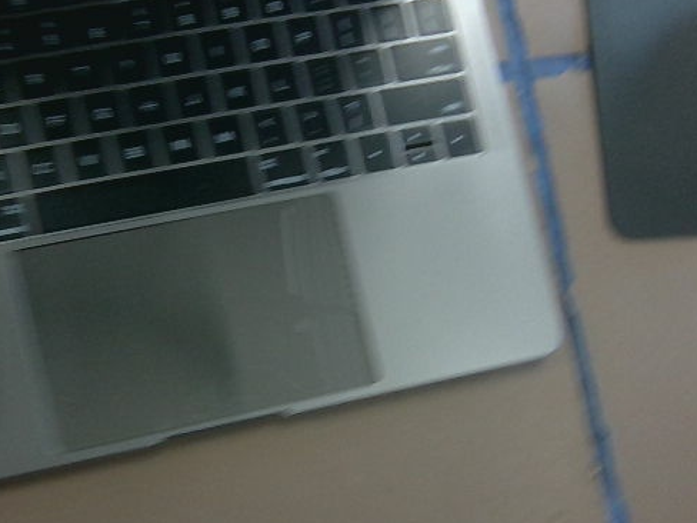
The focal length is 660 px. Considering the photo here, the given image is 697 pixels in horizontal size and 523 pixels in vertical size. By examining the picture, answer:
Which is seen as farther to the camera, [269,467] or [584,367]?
[584,367]

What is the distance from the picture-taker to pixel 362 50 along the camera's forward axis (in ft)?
0.966

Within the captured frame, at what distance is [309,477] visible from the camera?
28.3 cm

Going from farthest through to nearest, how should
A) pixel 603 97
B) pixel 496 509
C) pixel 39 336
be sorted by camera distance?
pixel 603 97 → pixel 496 509 → pixel 39 336

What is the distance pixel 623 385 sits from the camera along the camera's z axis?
306 millimetres

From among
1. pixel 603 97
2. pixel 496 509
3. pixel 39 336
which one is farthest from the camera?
pixel 603 97

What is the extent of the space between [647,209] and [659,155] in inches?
1.03

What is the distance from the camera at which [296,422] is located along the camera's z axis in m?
0.284

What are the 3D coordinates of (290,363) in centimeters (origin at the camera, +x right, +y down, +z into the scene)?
(-2.5, 4.4, 28.2)

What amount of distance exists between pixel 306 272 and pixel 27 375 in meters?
0.124

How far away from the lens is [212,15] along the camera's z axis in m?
0.286

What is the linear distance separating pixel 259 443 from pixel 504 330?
11.8 cm

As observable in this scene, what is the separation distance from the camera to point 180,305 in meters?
0.277

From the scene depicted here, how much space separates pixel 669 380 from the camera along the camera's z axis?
31.0 centimetres

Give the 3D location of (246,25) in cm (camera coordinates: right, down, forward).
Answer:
(-4.4, -10.3, 28.8)

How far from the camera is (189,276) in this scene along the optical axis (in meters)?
0.278

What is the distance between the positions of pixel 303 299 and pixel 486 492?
11.7 centimetres

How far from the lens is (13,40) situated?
27.5 centimetres

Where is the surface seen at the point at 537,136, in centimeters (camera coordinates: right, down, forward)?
(8.6, -5.7, 31.0)

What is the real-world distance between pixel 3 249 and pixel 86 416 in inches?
3.07

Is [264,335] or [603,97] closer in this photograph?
[264,335]

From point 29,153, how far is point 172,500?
0.157 meters
